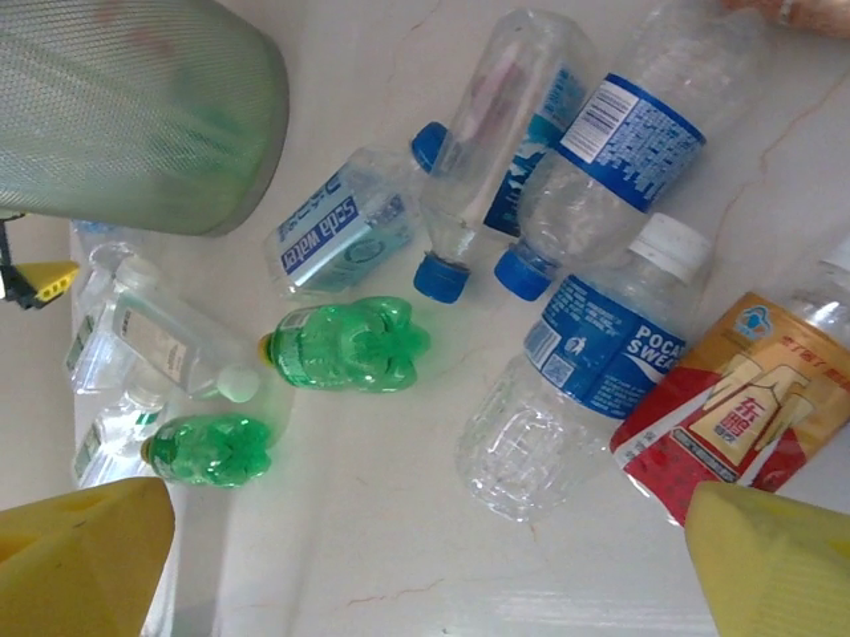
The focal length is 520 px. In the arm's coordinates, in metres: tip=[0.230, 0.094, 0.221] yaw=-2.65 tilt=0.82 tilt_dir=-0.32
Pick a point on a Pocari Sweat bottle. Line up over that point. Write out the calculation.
Pocari Sweat bottle: at (585, 385)
Where the gripper would land: (649, 428)
Offset right in the picture ≈ -0.025 m
Offset up in the picture ≈ 0.018 m
Picture right, in the arm's axes = (cos(yaw), sin(yaw)) = (cos(-2.65), sin(-2.65)) = (-0.882, -0.472)
Picture up, in the arm's axes = (-sin(yaw), cos(yaw)) = (0.472, -0.882)
Move = offset right × picture right + offset up × picture up = -0.025 × (-0.882, -0.472) + 0.018 × (0.472, -0.882) = (0.031, -0.004) m
Target = tip + move = (0.230, 0.094) + (0.031, -0.004) = (0.261, 0.090) m
Distance to move = √(0.031² + (-0.004)²) = 0.031 m
Lined up before the move (within 0.02 m)? 0.031 ≥ 0.02, so no
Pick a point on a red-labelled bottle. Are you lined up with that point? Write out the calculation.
Red-labelled bottle: at (744, 412)
Where the gripper would land: (649, 428)
Offset right in the picture ≈ 0.035 m
Offset up in the picture ≈ 0.008 m
Picture right, in the arm's axes = (cos(yaw), sin(yaw)) = (cos(-2.65), sin(-2.65)) = (-0.882, -0.472)
Picture up, in the arm's axes = (-sin(yaw), cos(yaw)) = (0.472, -0.882)
Move = offset right × picture right + offset up × picture up = 0.035 × (-0.882, -0.472) + 0.008 × (0.472, -0.882) = (-0.027, -0.024) m
Target = tip + move = (0.230, 0.094) + (-0.027, -0.024) = (0.203, 0.070) m
Distance to move = √((-0.027)² + (-0.024)²) = 0.036 m
Lined up (within 0.02 m)? 0.036 ≥ 0.02, so no
